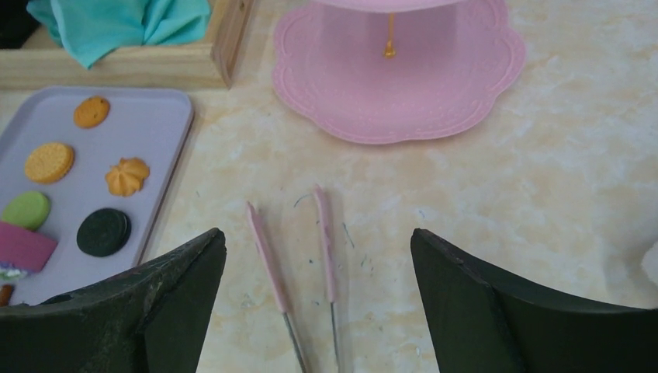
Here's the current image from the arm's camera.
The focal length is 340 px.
Is it false that the green round at x=25, y=211 sits right of the photo's centre?
A. no
B. yes
Answer: B
Turned upside down, would this picture show the green round at x=25, y=211 on the gripper's left?
A. no
B. yes
Answer: A
